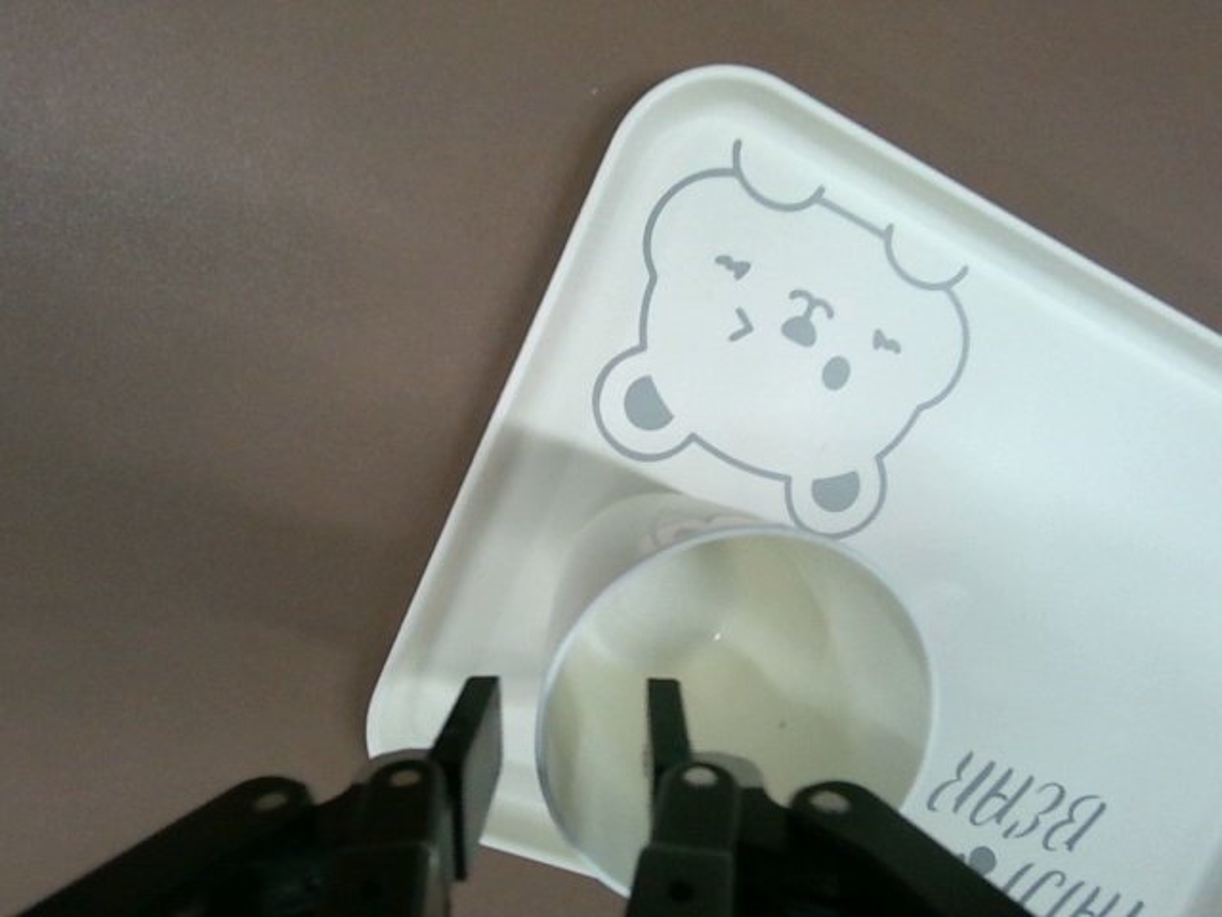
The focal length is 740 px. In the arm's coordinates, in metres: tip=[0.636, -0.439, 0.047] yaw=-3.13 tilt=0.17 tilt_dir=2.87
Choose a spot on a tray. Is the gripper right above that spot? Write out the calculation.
Tray: pixel (1072, 535)
Going straight down, the gripper lands at: (570, 746)
Offset right in the image ~ 0.160 m
Offset up in the image ~ 0.029 m
Image right, in the arm's axes = (cos(yaw), sin(yaw)) = (cos(-3.13), sin(-3.13)) = (-1.000, -0.012)
Image up, in the arm's axes = (-sin(yaw), cos(yaw)) = (0.012, -1.000)
Move = offset right * image right + offset up * image up = 0.160 * (-1.000, -0.012) + 0.029 * (0.012, -1.000) = (-0.160, -0.031) m
New position = tip + move = (0.636, -0.439) + (-0.160, -0.031) = (0.476, -0.470) m
Length of the move = sqrt((-0.160)**2 + (-0.031)**2) = 0.163 m
Lined up (within 0.02 m)? 0.163 >= 0.02, so no
